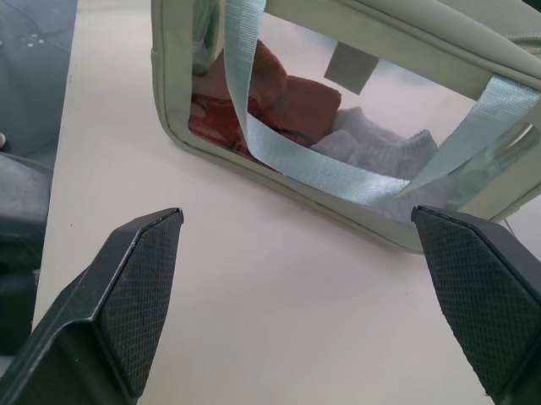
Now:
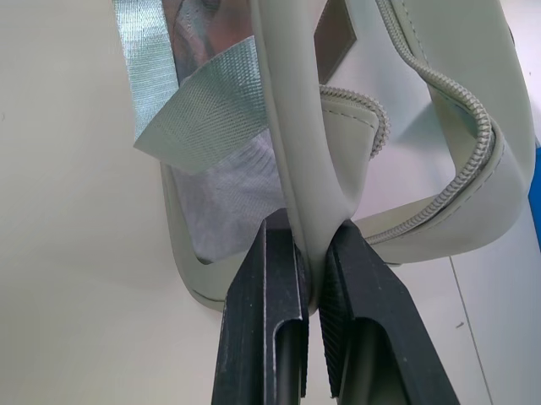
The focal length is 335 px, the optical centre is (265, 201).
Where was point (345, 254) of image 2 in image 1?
on the gripper
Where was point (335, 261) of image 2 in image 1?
on the gripper
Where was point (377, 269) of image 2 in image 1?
on the gripper
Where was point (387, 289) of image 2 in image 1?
on the gripper
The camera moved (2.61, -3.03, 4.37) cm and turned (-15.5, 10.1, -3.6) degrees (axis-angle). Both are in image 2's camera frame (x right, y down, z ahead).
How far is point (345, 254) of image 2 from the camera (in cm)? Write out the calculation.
Match in image 1: it moves with the camera, so can't triangulate
Depth by eye ≈ 6.6 cm
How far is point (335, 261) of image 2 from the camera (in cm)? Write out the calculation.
Match in image 1: it moves with the camera, so can't triangulate
Depth by eye ≈ 6.5 cm
